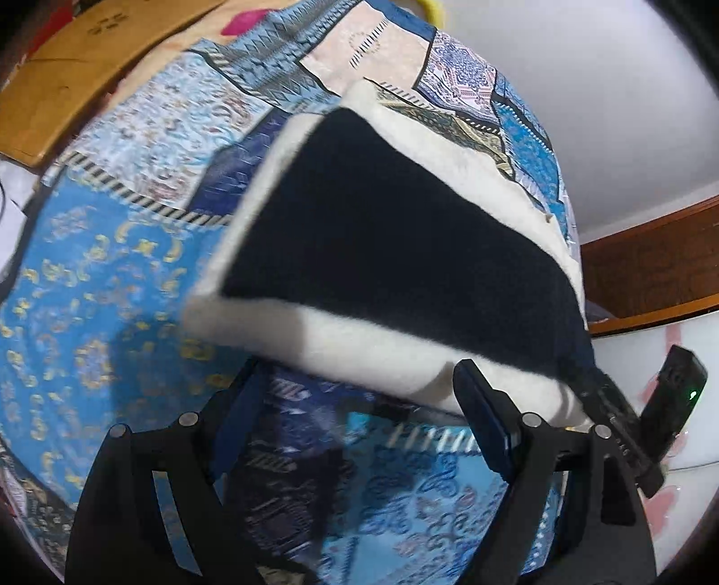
Q: Camera distance of the spot at 495,153? Use cm.
A: 32.7cm
Q: Camera distance of the spot at 150,166? Use cm.
A: 13.6cm
Q: Camera distance of the spot at 176,287? Use cm.
A: 12.6cm
Q: Camera distance of the spot at 447,511? Use cm.
A: 10.5cm
Q: Camera distance of the spot at 282,114? Use cm.
A: 20.5cm
Q: Camera distance of the spot at 504,137? Use cm.
A: 36.4cm
